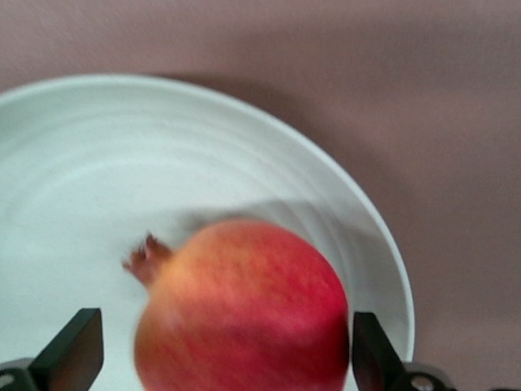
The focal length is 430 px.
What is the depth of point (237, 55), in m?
0.170
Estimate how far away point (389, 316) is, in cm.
18.3
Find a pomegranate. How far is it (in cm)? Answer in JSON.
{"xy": [245, 323], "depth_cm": 12.8}
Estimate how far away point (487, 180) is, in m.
0.184
